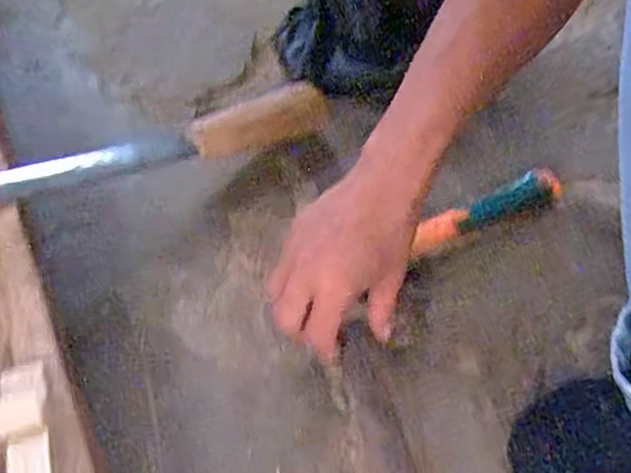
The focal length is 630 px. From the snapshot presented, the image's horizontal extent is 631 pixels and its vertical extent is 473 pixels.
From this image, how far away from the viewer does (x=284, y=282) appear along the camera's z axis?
1.360ft

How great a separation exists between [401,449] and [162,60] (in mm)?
646

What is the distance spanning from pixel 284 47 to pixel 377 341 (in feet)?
1.148

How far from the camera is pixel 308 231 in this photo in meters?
0.408

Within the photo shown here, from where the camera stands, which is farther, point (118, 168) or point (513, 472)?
point (118, 168)

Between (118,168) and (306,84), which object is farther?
(306,84)

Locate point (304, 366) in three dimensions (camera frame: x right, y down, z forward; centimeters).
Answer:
(-0.8, 9.2, 44.4)

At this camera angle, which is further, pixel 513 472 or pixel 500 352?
pixel 500 352

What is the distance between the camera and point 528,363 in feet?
1.513

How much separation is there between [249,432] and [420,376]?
5.04 inches

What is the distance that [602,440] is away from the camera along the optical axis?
42.2cm

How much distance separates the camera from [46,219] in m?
0.445

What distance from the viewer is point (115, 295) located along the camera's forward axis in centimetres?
45.0

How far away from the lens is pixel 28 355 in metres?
0.367

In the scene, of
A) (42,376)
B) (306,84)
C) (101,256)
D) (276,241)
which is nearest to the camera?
(42,376)

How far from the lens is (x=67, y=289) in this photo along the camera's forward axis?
0.434 metres

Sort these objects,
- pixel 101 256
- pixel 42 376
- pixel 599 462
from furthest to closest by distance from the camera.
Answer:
1. pixel 101 256
2. pixel 599 462
3. pixel 42 376

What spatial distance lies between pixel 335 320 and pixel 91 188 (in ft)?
0.695

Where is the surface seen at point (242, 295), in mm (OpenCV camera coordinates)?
(-56, 45, 480)

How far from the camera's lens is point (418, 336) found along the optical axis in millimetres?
467

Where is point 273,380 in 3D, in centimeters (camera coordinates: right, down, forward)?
(-2.9, 10.1, 44.0)

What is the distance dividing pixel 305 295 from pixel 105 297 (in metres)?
0.148

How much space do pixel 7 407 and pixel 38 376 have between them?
23 millimetres
